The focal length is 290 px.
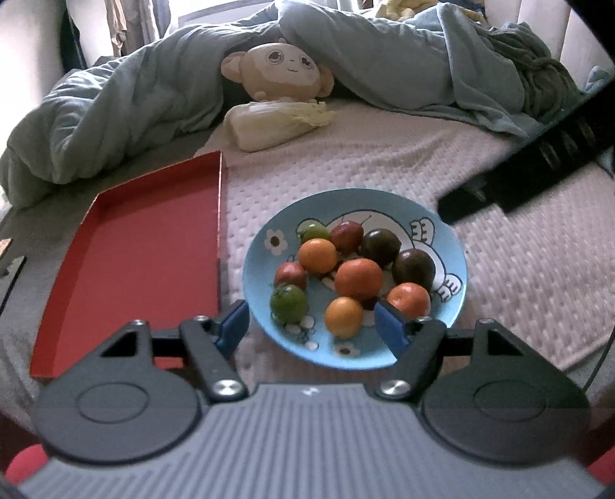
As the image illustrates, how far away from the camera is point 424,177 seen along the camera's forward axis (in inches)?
15.01

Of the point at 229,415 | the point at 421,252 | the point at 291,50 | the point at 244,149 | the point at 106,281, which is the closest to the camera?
the point at 229,415

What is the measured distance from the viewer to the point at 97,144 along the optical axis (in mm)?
427

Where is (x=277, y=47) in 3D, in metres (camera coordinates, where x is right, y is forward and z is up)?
(-0.071, 0.494, 0.389)

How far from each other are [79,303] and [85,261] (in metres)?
0.080

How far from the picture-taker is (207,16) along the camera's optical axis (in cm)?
172.4

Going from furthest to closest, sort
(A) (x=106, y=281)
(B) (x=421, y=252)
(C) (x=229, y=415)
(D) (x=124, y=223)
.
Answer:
(D) (x=124, y=223) → (A) (x=106, y=281) → (B) (x=421, y=252) → (C) (x=229, y=415)

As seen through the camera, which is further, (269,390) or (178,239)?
(178,239)

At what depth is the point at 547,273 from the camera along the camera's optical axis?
23.4 cm

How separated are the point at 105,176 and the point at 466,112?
31.29 inches

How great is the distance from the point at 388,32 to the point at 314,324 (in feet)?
2.088

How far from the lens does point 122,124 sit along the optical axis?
45.6 centimetres

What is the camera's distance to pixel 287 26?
52.0cm

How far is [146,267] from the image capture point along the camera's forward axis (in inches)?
11.52

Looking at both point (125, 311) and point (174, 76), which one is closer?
point (125, 311)

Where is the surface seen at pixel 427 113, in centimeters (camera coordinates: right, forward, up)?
(24.4, 52.9, 25.9)

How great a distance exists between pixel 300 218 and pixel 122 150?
0.459 m

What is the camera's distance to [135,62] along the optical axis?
1.545 ft

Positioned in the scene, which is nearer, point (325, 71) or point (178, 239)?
point (178, 239)

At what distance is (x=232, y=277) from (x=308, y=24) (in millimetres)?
571

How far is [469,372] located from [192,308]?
247 millimetres

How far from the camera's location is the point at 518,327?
207 millimetres

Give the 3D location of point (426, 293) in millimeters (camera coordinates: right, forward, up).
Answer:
(91, 212, -46)
